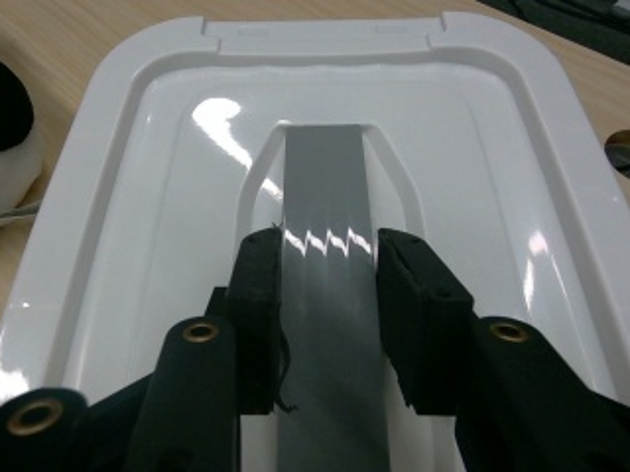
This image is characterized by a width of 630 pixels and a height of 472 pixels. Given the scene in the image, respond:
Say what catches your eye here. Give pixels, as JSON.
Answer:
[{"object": "lid", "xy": [132, 197]}]

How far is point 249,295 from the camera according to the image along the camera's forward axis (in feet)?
0.253

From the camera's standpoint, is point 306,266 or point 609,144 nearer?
point 306,266

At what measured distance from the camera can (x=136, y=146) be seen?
175 millimetres

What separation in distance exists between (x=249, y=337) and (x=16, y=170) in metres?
0.242

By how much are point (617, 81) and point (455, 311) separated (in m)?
0.361

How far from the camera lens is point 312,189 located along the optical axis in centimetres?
13.9

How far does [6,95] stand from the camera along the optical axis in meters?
0.233

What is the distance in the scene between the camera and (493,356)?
2.61 inches

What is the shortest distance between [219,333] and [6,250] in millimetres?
264

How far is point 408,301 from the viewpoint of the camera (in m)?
0.084

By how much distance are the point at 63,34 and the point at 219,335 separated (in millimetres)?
404

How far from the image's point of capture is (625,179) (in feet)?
0.970

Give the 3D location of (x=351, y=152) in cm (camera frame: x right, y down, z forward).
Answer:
(1.3, -2.9, 15.1)

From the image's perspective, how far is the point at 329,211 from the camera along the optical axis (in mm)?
132

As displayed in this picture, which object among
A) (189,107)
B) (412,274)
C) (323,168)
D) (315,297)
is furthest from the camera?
(189,107)

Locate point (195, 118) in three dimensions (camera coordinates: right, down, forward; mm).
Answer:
(-51, -50, 179)

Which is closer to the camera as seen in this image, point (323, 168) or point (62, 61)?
point (323, 168)
